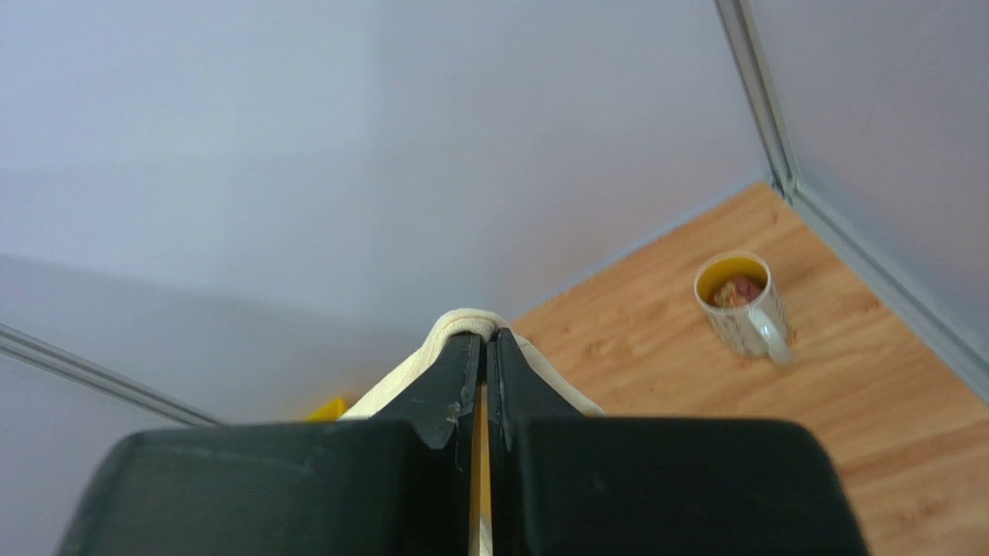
Can u tell how long the white mug is
[a] 5.6 in
[b] 12.1 in
-> [a]
